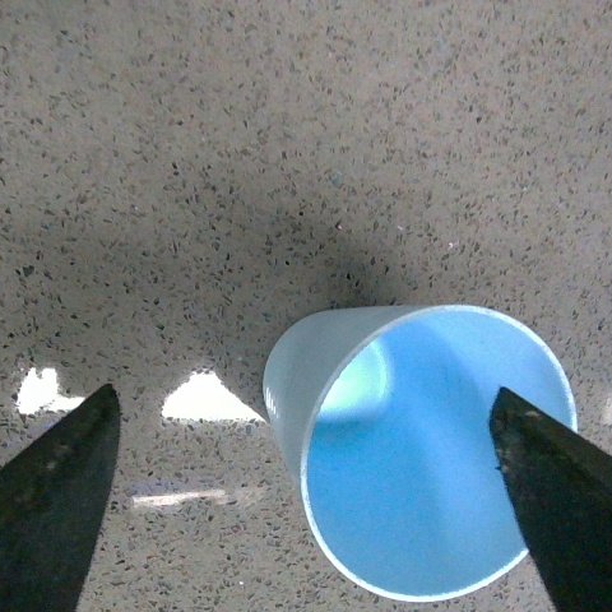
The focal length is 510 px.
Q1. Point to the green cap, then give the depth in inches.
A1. not visible

